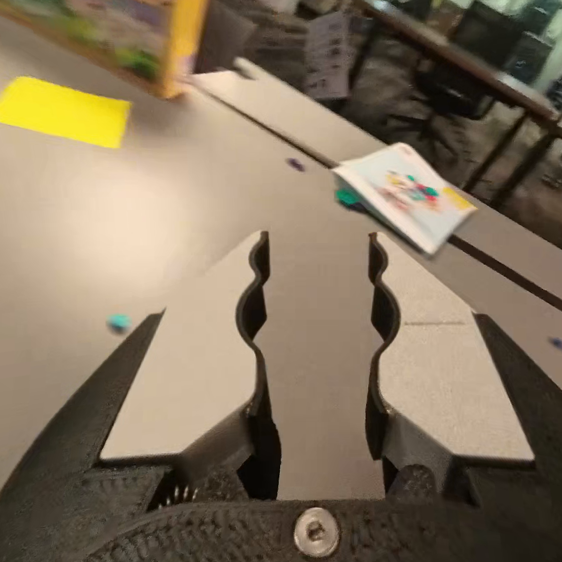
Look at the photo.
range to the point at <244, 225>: 288 millimetres
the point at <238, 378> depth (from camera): 79 millimetres
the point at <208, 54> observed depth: 509 millimetres
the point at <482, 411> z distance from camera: 67 millimetres
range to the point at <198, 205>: 287 millimetres
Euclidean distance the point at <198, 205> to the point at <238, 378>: 226 millimetres
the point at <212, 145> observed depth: 356 millimetres
